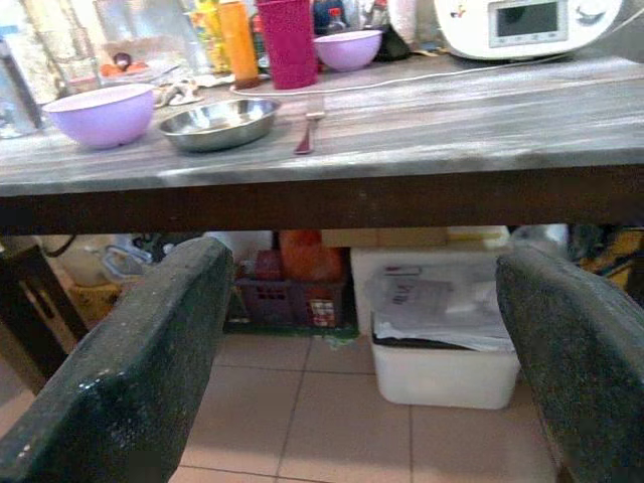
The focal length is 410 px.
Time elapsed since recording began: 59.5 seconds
- Give the range difference of the spot at pixel 465,199 relative to the spot at pixel 119,428. Report lengths in centimetres. Leave out the unit.
= 35.9
- Estimate depth: the spot at pixel 321,127. Report lengths in centimetres. Leave out the unit.
= 50.9
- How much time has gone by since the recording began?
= 59.5 seconds have gone by since the recording began.
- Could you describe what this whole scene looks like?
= A long counter holds bowls, a metal dish, bottles and a white device with a display, and it looks like a home kitchen or work area. Beneath it, crates, boxes and a white plastic bin are stored on the floor. Two dark gripper fingers reach into the view from the left and right.
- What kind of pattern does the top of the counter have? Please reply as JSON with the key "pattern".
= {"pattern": "grey streaks, like marble or wood grain"}
- Give me the depth of the point @ 308,132. Report lengths in centimetres. Leave out the unit.
= 49.5
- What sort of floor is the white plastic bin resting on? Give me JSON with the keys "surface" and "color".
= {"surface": "tiled floor", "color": "pinkish beige"}
